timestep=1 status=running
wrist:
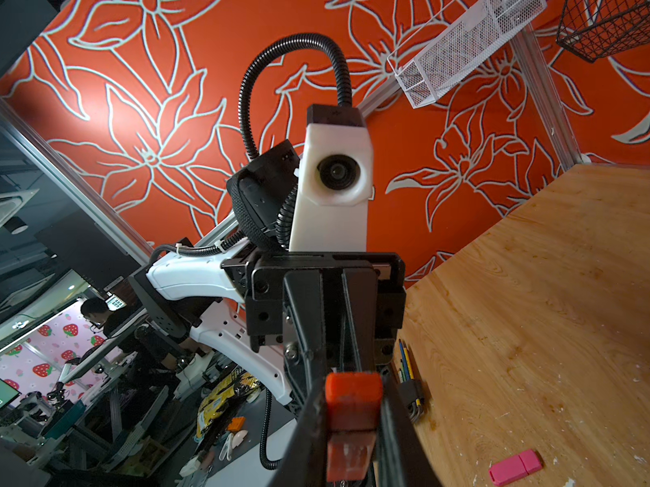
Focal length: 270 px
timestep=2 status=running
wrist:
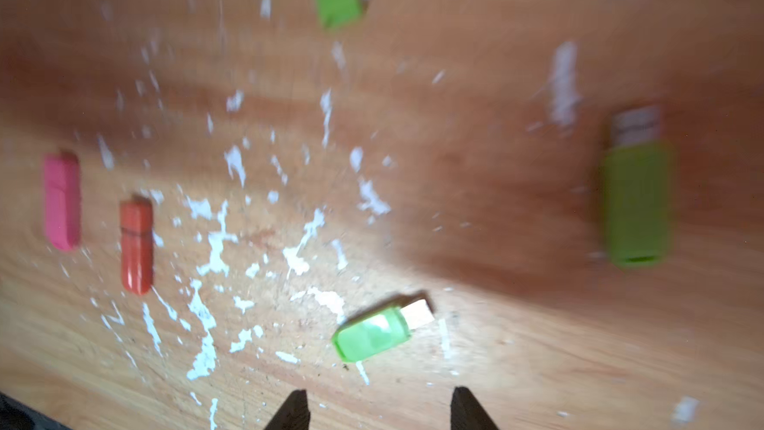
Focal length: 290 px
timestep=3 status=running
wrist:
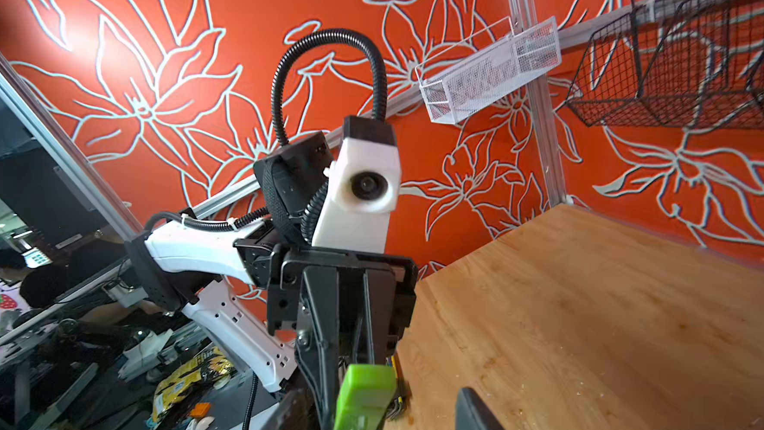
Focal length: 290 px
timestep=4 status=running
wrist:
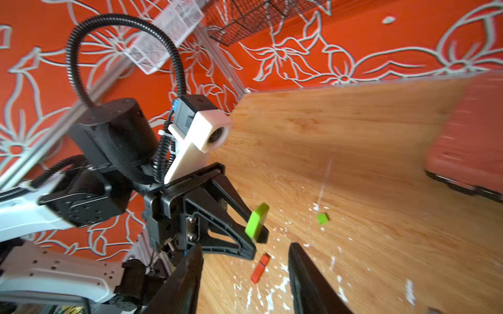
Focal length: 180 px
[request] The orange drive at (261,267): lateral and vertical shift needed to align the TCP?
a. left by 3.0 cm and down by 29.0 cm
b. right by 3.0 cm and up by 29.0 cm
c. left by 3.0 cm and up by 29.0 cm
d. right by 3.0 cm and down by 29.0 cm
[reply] d
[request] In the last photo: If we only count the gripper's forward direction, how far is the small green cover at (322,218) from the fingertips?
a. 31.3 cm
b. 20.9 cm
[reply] b
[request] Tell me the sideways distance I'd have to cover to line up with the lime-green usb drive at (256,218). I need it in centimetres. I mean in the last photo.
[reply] Right by 0.9 cm.
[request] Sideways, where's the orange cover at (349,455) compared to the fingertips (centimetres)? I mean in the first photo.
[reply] Left by 0.2 cm.
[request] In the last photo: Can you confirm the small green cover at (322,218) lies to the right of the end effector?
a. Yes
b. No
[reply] a
